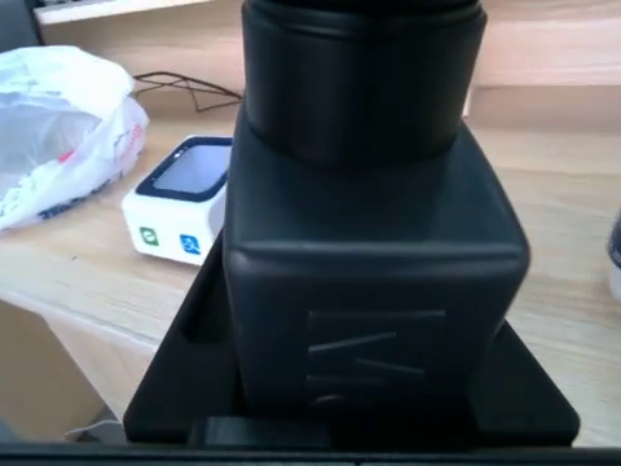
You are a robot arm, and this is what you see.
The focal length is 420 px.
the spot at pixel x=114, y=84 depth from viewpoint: 20.2in
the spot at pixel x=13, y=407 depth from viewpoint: 45.0in
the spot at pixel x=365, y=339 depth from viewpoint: 2.4in
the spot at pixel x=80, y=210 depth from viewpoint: 18.7in
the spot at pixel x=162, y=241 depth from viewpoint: 13.5in
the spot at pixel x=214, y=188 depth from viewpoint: 13.0in
